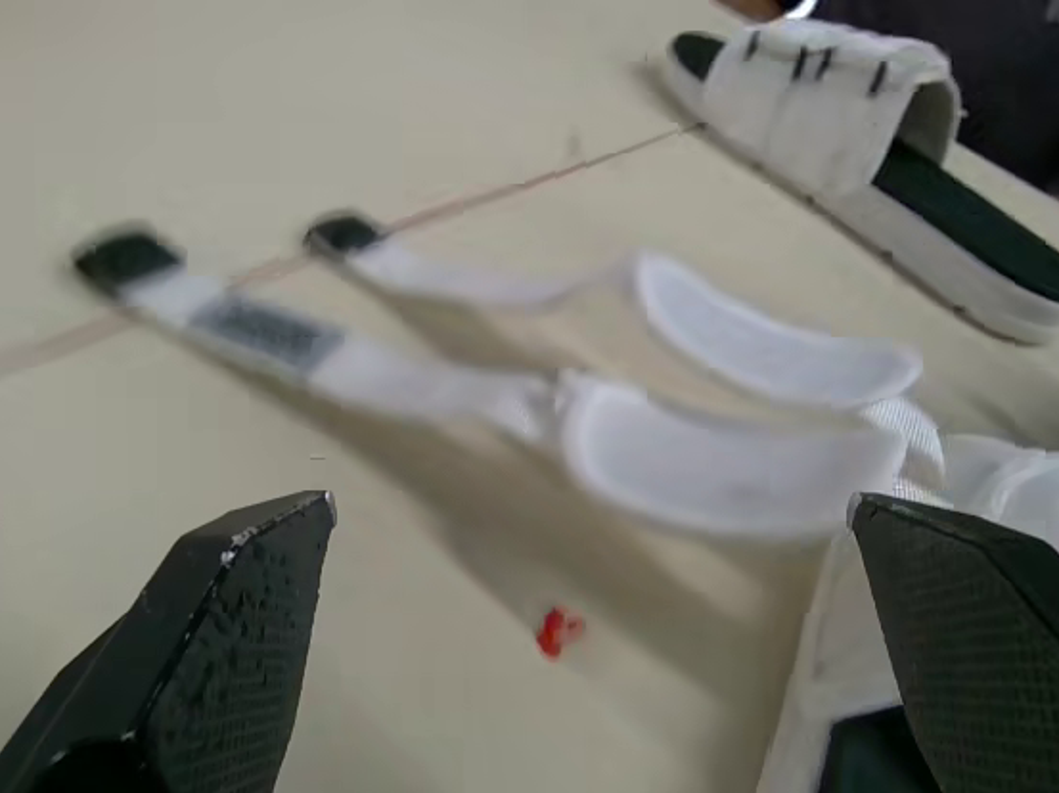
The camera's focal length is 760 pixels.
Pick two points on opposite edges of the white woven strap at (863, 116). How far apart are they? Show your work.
True size ≈ 13.8 cm
Edges: (706, 85), (953, 134)
Size in the image = sqrt((953 - 706)^2 + (134 - 85)^2) = 252 px
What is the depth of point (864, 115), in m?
0.364
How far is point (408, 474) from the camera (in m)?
0.195
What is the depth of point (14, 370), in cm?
18.6
